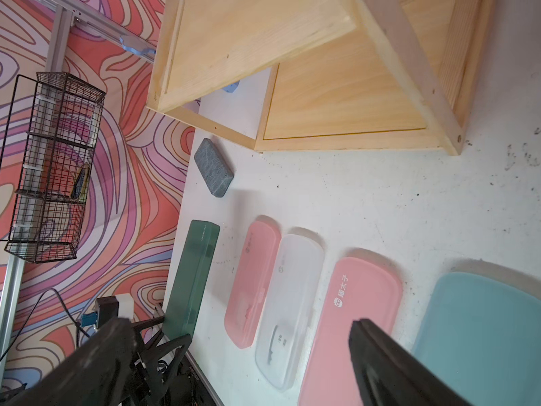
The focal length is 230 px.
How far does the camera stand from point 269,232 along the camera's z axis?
16.30 inches

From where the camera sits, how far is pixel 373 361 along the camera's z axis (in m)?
0.09

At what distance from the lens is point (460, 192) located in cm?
25.3

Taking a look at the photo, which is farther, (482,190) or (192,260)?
(192,260)

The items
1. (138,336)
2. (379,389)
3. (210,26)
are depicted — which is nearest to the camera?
(379,389)

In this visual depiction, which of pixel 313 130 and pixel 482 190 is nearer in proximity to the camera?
pixel 482 190

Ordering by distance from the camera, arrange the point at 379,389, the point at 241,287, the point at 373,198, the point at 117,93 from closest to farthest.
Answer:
the point at 379,389 < the point at 373,198 < the point at 241,287 < the point at 117,93

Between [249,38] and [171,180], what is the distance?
63.6 cm

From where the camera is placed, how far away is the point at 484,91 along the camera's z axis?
253 millimetres

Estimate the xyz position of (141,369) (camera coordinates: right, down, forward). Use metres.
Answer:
(-0.190, 0.228, 0.313)

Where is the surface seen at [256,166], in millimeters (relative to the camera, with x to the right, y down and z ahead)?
(-32, -72, 479)

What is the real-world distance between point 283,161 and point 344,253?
18.7 cm

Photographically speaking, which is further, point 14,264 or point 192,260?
point 14,264

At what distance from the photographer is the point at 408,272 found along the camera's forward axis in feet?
0.89

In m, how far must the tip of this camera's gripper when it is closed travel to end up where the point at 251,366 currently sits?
0.38

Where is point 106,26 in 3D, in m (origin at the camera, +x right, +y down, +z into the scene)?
(-0.420, -0.420, 0.533)

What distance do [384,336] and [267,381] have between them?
37.2 centimetres

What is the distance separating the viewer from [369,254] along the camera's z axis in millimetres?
300

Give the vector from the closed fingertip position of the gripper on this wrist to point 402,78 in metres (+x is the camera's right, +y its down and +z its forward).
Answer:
(0.089, -0.120, 0.052)

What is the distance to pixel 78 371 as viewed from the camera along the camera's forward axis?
0.06m

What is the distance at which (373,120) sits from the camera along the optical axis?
299 millimetres

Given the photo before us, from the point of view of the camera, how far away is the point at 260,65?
0.15 m

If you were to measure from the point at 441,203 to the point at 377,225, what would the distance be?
6.6 cm

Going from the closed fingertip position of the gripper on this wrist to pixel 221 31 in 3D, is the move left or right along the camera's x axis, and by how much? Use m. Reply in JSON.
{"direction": "left", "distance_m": 0.036}

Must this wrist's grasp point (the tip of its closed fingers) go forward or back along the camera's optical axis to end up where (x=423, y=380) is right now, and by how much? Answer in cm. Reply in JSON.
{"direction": "back", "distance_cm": 2.6}

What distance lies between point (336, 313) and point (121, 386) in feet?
0.88

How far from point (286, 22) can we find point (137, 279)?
0.77m
